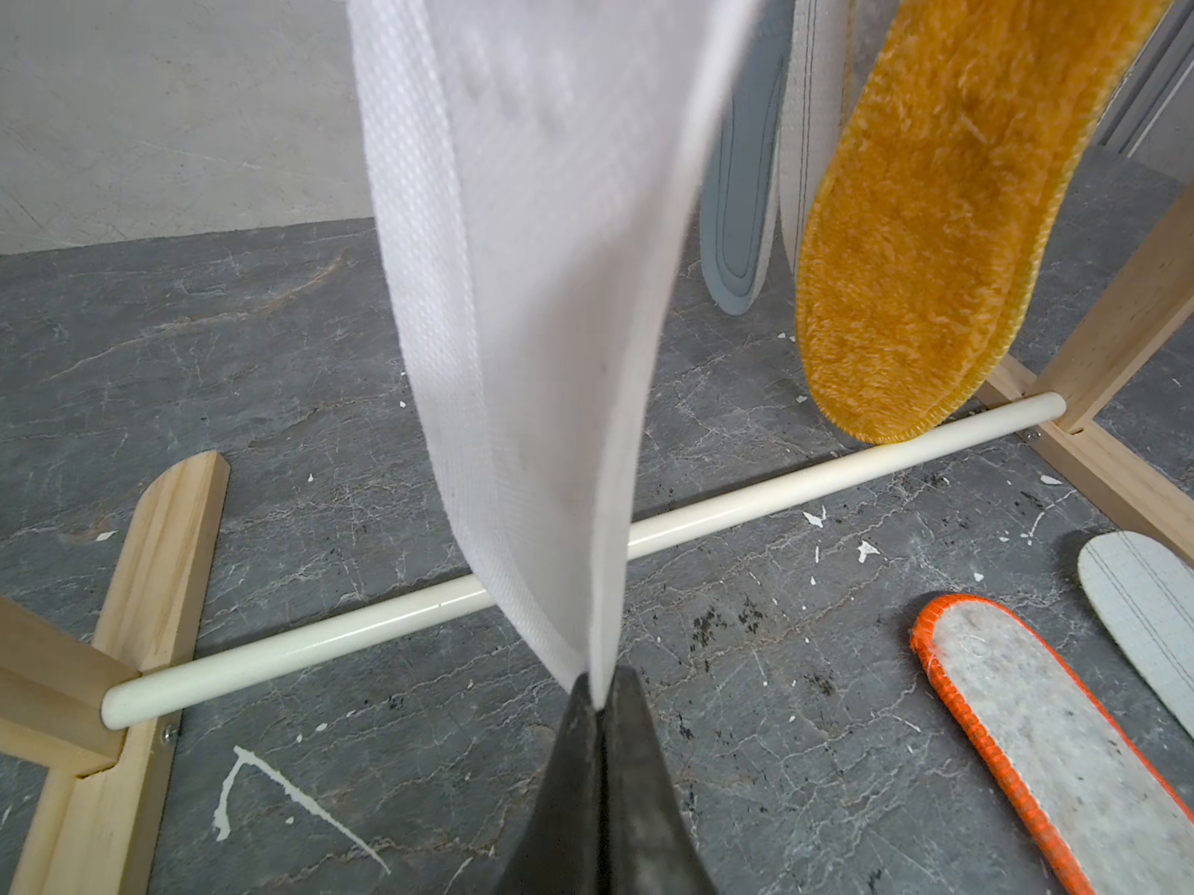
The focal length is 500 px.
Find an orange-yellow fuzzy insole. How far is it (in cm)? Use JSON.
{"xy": [992, 82], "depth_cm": 13.6}
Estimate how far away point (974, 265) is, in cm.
16.1
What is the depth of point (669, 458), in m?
0.258
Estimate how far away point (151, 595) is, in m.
0.198
